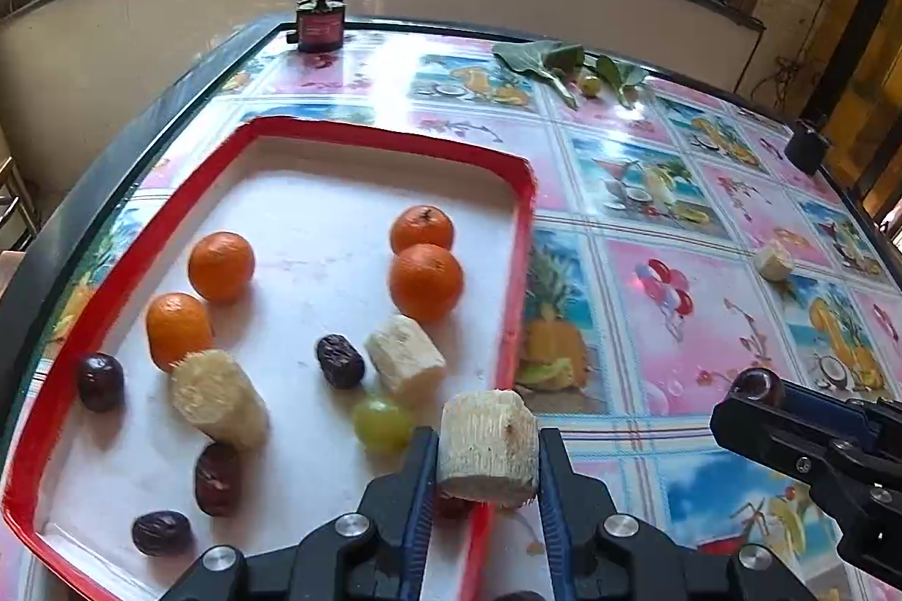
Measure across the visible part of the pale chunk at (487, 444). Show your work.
Actual span ~ 2.8 cm
Opposite edges: (487, 391), (487, 502)
Span in pixels = 502 - 391 = 111 px
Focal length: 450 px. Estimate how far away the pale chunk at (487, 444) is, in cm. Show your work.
Distance from the camera = focal length * actual span / span in pixels = 450 * 2.8 / 111 = 11.4 cm
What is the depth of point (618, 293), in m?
0.25
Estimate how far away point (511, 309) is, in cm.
20.1
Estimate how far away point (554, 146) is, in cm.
33.7
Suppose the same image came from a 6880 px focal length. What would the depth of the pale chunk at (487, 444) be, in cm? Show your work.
Distance from the camera = focal length * actual span / span in pixels = 6880 * 2.8 / 111 = 173.5 cm
